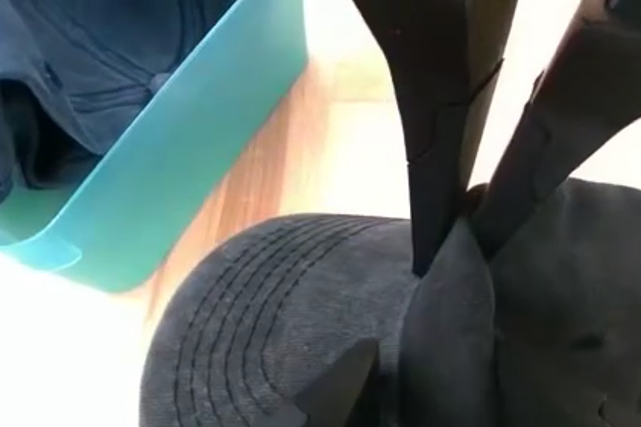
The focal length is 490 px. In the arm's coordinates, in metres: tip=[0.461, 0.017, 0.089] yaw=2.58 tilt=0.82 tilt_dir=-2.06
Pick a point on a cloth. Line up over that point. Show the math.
Cloth: pixel (32, 75)
Spot straight below the gripper: (435, 364)
Gap right in the image ~ -0.120 m
Gap up in the image ~ 0.092 m
Image right, in the arm's axes = (cos(yaw), sin(yaw)) = (cos(2.58), sin(2.58)) = (-0.846, 0.533)
Image up, in the arm's axes = (-sin(yaw), cos(yaw)) = (-0.533, -0.846)
Move = gap right * image right + gap up * image up = -0.120 * (-0.846, 0.533) + 0.092 * (-0.533, -0.846) = (0.052, -0.142) m
Target = tip + move = (0.461, 0.017) + (0.052, -0.142) = (0.513, -0.125) m
Distance to move = sqrt(0.052**2 + (-0.142)**2) = 0.151 m
Lined up already (within 0.02 m)? 0.151 >= 0.02, so no
